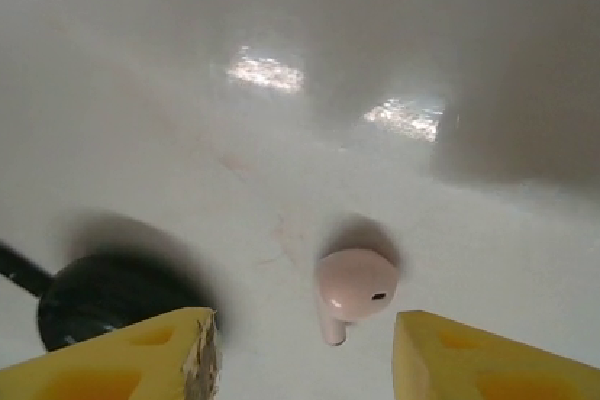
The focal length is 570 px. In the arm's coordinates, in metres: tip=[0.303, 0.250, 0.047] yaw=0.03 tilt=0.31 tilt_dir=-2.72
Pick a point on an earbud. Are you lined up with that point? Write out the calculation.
Earbud: pixel (355, 280)
Spot straight below the gripper: (347, 217)
Gap right in the picture ≈ 0.004 m
Gap up in the picture ≈ -0.011 m
Picture right, in the arm's axes = (cos(yaw), sin(yaw)) = (cos(0.03), sin(0.03)) = (1.000, 0.030)
Picture up, in the arm's axes = (-sin(yaw), cos(yaw)) = (-0.030, 1.000)
Move = gap right × picture right + gap up × picture up = 0.004 × (1.000, 0.030) + (-0.011) × (-0.030, 1.000) = (0.004, -0.011) m
New position = tip + move = (0.303, 0.250) + (0.004, -0.011) = (0.307, 0.239) m
Length of the move = √(0.004² + (-0.011)²) = 0.012 m
Lined up (within 0.02 m)? 0.012 < 0.02, so yes
